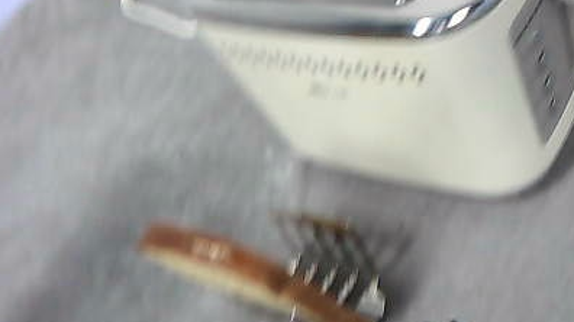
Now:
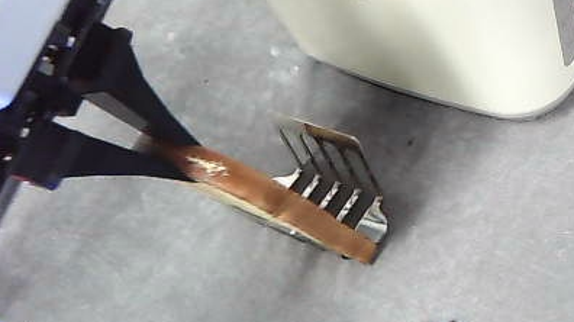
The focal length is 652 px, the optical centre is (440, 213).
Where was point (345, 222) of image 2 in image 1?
[345, 305]
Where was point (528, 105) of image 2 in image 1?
[511, 181]
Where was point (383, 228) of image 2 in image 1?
[381, 306]
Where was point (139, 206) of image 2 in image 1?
[139, 308]
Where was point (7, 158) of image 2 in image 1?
moved
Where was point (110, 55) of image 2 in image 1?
moved
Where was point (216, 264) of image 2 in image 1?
out of view
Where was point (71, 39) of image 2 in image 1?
moved
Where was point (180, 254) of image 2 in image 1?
out of view
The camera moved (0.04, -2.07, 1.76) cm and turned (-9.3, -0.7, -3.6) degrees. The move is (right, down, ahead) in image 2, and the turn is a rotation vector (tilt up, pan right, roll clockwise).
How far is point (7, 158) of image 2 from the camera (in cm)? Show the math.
Same point in image 1: it moved, so can't triangulate
Depth by eye: about 28.8 cm
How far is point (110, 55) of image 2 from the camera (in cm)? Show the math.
Same point in image 1: it moved, so can't triangulate
Depth by eye: about 30.5 cm
